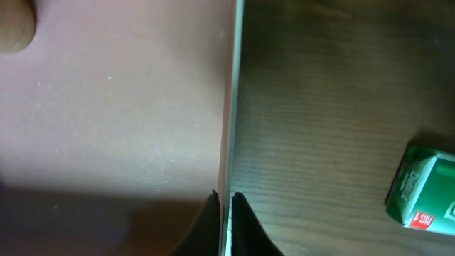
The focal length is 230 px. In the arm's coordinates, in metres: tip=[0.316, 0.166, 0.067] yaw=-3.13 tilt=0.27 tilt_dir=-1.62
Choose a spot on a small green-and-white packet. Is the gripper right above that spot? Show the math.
Small green-and-white packet: at (423, 197)
Going straight down, the gripper lands at: (224, 157)
Offset right in the picture ≈ 0.133 m
Offset up in the picture ≈ -0.021 m
Picture right, in the arm's axes = (cos(yaw), sin(yaw)) = (cos(-3.13), sin(-3.13)) = (-1.000, -0.012)
Picture up, in the arm's axes = (-sin(yaw), cos(yaw)) = (0.012, -1.000)
Move = offset right · picture right + offset up · picture up = 0.133 · (-1.000, -0.012) + (-0.021) · (0.012, -1.000) = (-0.133, 0.019) m
Goal = tip + move = (0.316, 0.166) + (-0.133, 0.019) = (0.183, 0.185) m
Distance to move = √((-0.133)² + 0.019²) = 0.134 m
Lined up (within 0.02 m)? 0.134 ≥ 0.02, so no
